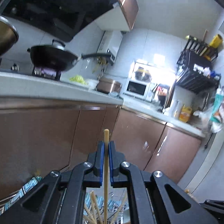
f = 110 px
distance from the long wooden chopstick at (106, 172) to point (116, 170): 2.0 inches
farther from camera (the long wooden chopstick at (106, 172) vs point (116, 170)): The long wooden chopstick at (106, 172)
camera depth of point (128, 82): 58.7 inches
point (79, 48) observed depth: 37.6 inches
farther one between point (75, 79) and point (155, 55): Point (155, 55)
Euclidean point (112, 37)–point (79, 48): 20.7 inches
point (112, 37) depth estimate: 45.8 inches
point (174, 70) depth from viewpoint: 50.4 inches
